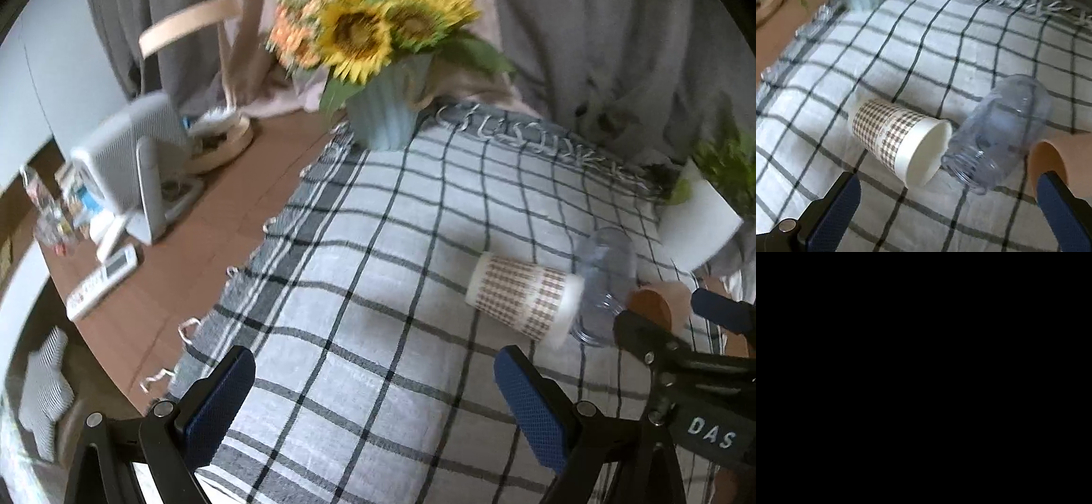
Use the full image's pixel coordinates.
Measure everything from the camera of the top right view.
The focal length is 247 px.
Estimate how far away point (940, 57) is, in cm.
35.8
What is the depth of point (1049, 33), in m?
0.403
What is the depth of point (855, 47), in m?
0.370
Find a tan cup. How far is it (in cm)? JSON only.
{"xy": [1084, 162], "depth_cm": 19.3}
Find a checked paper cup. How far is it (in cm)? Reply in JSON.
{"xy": [901, 142], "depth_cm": 20.8}
